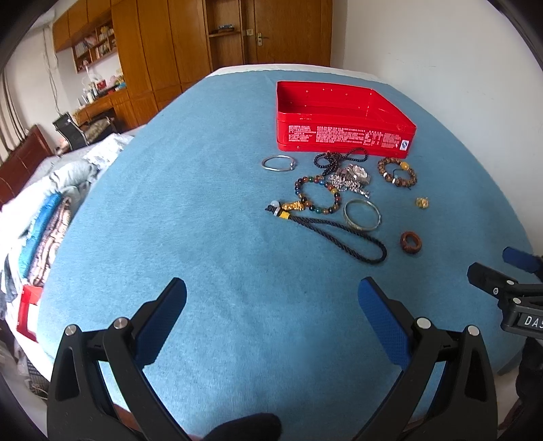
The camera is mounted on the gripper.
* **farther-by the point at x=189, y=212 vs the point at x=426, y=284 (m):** 0.075
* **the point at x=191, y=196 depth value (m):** 0.267
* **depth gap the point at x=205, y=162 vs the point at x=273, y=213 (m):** 0.076
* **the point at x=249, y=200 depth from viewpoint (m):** 0.258
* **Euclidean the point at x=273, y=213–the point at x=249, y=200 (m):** 0.037
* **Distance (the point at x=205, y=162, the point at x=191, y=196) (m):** 0.082
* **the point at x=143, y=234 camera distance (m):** 0.229
